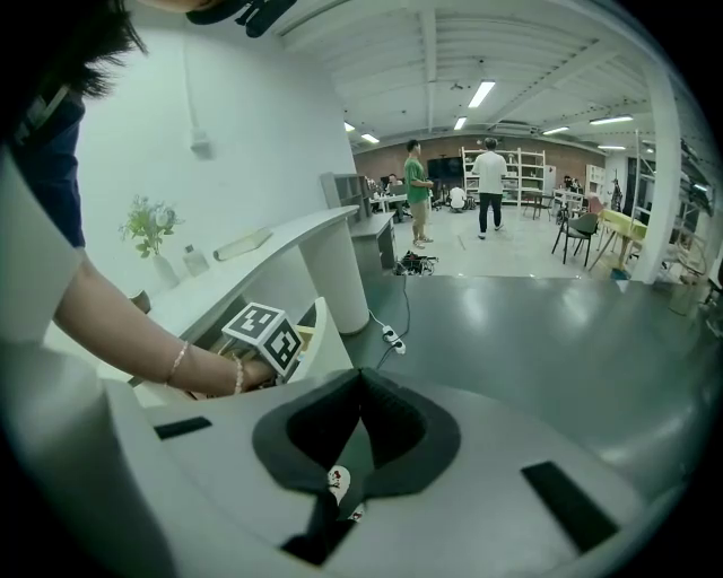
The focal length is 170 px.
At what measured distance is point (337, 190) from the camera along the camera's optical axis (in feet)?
4.646

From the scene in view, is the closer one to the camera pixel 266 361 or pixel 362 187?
pixel 266 361

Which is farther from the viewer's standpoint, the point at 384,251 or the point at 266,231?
the point at 384,251

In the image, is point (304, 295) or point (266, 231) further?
point (304, 295)

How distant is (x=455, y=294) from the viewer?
3.920 feet

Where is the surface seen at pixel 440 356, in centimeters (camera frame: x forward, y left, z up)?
(82.4, -42.2, -37.3)

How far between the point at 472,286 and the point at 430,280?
349 mm

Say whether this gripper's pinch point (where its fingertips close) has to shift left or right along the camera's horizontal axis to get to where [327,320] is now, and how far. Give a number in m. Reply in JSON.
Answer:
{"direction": "left", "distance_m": 0.042}

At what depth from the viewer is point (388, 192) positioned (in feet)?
13.114

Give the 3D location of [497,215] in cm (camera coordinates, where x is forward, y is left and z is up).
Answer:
(260.8, -262.1, 136.9)

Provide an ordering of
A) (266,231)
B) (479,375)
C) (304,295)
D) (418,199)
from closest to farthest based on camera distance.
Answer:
(266,231) < (479,375) < (304,295) < (418,199)

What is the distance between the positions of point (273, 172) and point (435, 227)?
3466 millimetres

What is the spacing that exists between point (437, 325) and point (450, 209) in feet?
16.959

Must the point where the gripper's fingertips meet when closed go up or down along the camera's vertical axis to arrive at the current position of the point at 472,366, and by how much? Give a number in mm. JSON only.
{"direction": "down", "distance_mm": 350}

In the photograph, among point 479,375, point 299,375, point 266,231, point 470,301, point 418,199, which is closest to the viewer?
point 299,375

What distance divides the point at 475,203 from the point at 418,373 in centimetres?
577.3

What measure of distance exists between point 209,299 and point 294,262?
989 millimetres

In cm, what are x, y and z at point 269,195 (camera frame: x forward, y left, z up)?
(91.5, 56.9, 56.5)

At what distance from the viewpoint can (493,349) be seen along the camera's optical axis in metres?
0.757

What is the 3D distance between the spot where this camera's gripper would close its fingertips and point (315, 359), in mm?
96

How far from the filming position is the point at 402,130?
404.0cm

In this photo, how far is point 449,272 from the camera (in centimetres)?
196.0

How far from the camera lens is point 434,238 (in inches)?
116.56

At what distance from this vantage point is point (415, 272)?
6.279 feet

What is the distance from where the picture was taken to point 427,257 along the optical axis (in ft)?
7.271

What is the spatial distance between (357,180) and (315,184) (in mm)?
734

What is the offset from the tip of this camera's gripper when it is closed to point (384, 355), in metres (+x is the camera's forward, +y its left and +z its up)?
(0.802, -0.140, -0.332)
